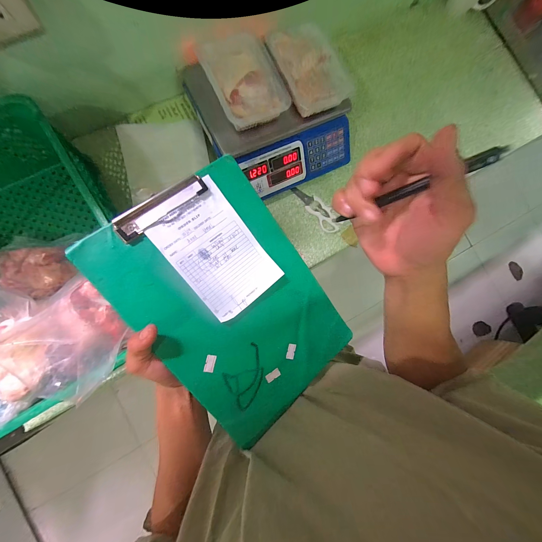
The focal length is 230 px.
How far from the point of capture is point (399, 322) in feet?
0.954

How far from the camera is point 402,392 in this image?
0.272 m

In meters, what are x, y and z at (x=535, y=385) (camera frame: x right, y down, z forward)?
(0.930, 0.403, 0.818)

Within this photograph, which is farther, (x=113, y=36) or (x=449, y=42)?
(x=449, y=42)

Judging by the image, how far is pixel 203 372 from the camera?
0.960 feet

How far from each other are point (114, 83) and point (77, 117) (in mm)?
117

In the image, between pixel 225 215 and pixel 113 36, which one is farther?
pixel 113 36

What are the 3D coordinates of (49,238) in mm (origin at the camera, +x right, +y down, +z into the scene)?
(-518, -76, 542)

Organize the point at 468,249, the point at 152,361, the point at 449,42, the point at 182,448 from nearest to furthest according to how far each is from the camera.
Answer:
1. the point at 152,361
2. the point at 182,448
3. the point at 449,42
4. the point at 468,249

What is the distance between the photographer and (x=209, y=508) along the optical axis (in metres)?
0.242

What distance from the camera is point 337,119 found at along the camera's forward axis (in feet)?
1.862

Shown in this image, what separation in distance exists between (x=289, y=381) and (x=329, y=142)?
0.563 m

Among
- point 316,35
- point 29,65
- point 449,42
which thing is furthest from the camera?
point 449,42

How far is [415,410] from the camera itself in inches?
9.80

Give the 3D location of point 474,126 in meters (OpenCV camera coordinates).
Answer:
(0.634, -0.449, 0.722)

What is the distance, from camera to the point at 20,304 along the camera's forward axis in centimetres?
38.1

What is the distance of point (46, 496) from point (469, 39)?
8.573 feet

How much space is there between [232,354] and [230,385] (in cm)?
3.9

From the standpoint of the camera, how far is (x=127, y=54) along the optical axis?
1.641 ft

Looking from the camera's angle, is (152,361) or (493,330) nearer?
(152,361)

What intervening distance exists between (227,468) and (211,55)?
70.1 cm

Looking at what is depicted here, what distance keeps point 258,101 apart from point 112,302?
46.2 cm

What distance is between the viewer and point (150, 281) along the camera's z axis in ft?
0.912
